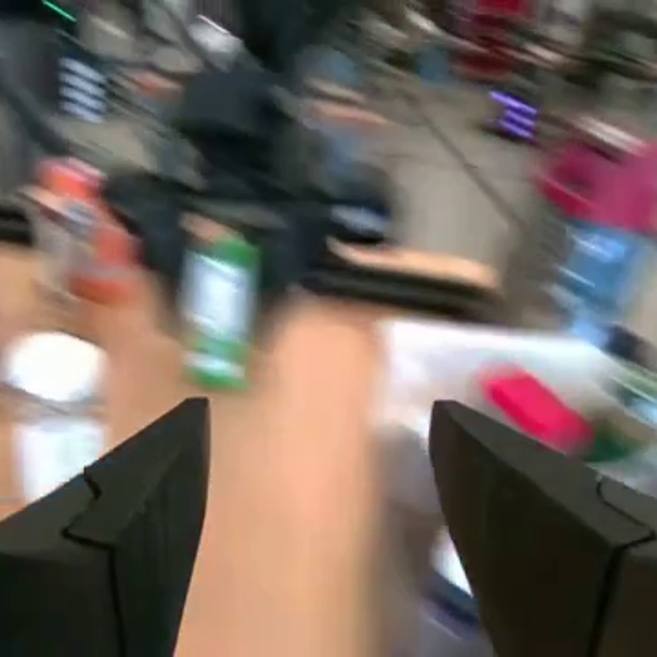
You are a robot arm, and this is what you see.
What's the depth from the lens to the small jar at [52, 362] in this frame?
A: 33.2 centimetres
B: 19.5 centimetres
A
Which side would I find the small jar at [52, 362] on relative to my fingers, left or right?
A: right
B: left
B
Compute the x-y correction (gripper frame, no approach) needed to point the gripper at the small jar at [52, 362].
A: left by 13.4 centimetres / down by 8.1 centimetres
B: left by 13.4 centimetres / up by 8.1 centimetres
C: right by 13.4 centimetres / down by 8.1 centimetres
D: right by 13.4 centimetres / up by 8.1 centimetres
A
